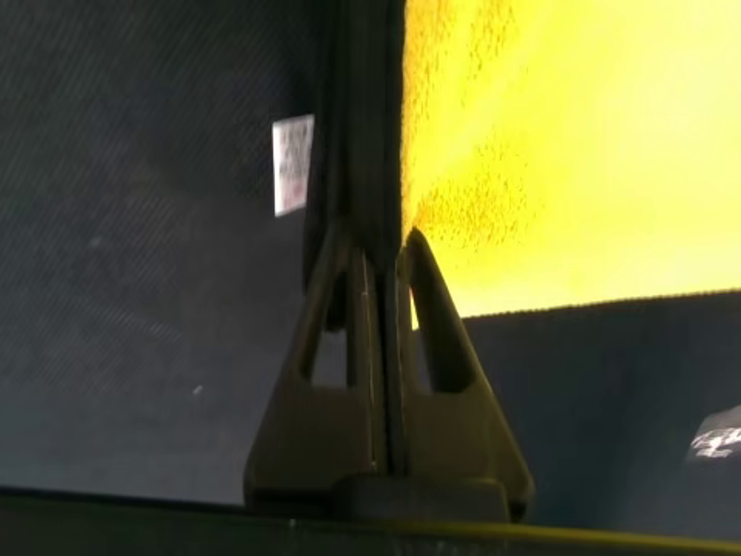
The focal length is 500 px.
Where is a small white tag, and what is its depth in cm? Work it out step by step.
Location: (292, 164)
Edges: (293, 118), (293, 210)
Span in pixels = 210 − 118 = 92 px
Real span ≈ 2.8 cm
Distance = focal length × real span ÷ span in pixels = 500 × 2.8 ÷ 92 = 15.2 cm
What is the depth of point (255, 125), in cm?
14.1
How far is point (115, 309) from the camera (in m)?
0.170
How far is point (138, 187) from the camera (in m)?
0.148
